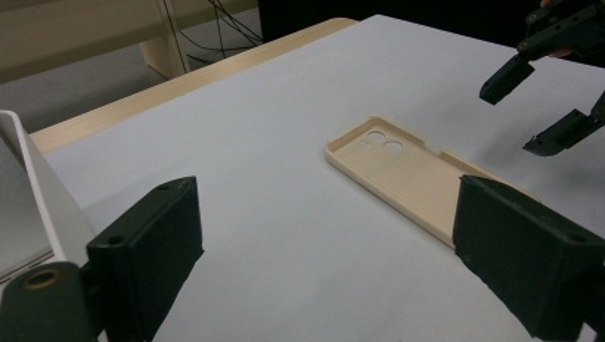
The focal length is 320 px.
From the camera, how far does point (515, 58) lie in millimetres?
259

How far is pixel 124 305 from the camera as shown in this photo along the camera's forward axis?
0.065 meters

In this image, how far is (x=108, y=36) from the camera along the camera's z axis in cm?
138.3

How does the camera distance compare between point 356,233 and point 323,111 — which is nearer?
point 356,233

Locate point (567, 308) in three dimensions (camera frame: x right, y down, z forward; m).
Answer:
(0.053, 0.027, 0.063)

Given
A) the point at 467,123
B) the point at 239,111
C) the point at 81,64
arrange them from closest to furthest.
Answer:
the point at 467,123, the point at 239,111, the point at 81,64

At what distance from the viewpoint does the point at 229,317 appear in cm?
19.5

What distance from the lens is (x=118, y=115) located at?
41.3 cm

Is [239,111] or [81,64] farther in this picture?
[81,64]

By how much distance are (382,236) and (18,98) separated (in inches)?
93.04

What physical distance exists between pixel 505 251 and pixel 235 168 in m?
0.247

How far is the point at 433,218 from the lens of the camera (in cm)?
24.4

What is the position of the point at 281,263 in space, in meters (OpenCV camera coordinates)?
(-0.015, 0.064, 0.222)

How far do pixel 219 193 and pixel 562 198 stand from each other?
27.9 cm

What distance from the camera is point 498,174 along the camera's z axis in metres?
0.276

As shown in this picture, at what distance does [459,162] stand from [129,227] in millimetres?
279

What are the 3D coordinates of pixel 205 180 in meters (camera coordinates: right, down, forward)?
(-0.086, 0.009, 0.285)

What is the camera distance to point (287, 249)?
0.229 meters

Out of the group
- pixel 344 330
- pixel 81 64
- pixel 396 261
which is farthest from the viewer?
pixel 81 64

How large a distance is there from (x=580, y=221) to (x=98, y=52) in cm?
169.4

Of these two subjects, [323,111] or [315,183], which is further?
[323,111]

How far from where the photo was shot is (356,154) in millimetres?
303

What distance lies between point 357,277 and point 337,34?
43.8cm
